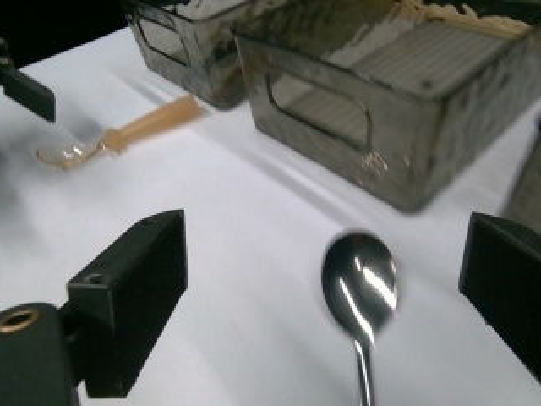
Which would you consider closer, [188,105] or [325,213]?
[325,213]

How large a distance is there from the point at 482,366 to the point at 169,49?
0.33 metres

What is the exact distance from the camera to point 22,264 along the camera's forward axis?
234mm

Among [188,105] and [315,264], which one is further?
[188,105]

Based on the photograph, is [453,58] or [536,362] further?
[453,58]

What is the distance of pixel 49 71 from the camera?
438mm

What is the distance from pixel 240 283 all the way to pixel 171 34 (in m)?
0.23

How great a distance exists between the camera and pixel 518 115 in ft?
0.80

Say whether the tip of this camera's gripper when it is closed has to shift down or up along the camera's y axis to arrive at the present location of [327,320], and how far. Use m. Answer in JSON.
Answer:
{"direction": "down", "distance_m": 0.049}

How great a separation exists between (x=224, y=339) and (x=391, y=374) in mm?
77

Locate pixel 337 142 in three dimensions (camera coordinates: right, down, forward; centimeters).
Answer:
(4.0, -3.6, 21.9)

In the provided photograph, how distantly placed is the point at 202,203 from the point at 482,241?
185 millimetres

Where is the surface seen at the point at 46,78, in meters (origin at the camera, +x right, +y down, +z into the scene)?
(-0.255, -0.142, 0.427)

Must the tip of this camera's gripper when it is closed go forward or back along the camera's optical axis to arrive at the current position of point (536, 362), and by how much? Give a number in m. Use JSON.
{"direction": "back", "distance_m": 0.041}

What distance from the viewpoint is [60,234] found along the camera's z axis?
248 millimetres

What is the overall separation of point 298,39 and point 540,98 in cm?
18.6

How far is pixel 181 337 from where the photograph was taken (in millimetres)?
181

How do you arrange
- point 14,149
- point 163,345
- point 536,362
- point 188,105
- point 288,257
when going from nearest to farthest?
point 536,362 < point 163,345 < point 288,257 < point 188,105 < point 14,149

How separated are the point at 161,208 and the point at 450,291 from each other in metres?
0.18

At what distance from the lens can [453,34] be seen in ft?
1.15

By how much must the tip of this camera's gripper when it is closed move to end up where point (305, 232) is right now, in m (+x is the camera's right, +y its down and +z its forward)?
(0.006, 0.011, 0.101)

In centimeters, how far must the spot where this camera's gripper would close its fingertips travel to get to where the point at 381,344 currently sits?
8.3

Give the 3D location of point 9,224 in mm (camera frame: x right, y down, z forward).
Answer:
(-182, 15, 264)

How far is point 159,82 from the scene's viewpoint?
14.91 inches

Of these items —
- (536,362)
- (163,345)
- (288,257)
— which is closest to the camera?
(536,362)

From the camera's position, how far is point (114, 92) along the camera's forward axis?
1.246 feet

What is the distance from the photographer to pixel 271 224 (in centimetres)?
22.1
